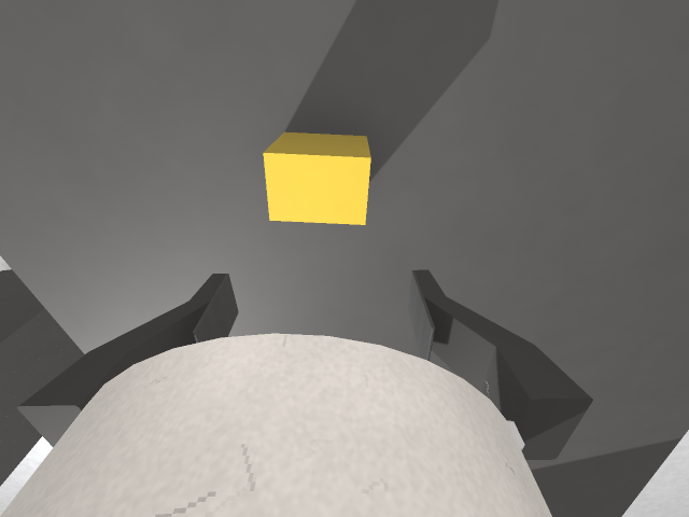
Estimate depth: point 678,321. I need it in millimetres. around 325mm
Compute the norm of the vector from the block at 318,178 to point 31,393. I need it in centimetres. around 123.7cm
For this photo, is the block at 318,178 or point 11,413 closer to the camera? the block at 318,178
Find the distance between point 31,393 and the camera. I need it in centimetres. around 90.8cm
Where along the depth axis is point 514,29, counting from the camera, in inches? around 7.8in
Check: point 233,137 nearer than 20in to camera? yes
